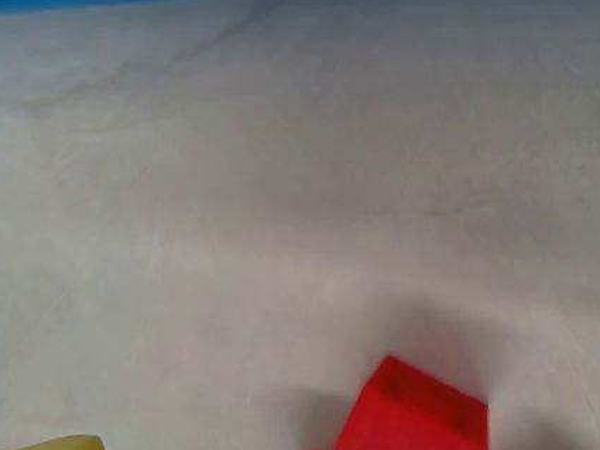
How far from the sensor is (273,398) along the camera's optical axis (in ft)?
0.541

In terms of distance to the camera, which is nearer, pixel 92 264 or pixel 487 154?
pixel 487 154

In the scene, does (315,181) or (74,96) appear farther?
(74,96)

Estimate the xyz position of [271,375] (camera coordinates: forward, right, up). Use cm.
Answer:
(16.5, -0.8, -4.5)

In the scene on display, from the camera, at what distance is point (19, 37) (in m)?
0.191

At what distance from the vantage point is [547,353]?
14.0 cm

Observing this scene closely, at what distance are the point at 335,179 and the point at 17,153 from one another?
4.29 inches

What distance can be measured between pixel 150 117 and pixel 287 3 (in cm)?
5.4

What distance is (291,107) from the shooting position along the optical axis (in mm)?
161

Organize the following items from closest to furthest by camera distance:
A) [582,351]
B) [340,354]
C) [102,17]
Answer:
[582,351], [340,354], [102,17]

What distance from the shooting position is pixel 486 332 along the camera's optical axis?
145 millimetres

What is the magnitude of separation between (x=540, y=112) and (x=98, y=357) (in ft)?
0.502

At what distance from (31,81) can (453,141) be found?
137 mm

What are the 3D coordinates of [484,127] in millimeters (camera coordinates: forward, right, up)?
(144, 49, 26)

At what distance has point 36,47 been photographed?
189 millimetres

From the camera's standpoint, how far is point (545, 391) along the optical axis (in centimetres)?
14.0

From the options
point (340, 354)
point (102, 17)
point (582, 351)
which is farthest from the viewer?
point (102, 17)

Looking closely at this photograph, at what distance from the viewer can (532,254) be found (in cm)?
14.1

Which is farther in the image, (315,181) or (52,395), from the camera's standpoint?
(52,395)

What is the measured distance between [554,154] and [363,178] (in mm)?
51

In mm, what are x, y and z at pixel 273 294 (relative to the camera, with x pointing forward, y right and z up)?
(164, -8, -20)

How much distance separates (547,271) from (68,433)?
161mm

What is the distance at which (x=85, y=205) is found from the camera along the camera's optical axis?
18.4 cm
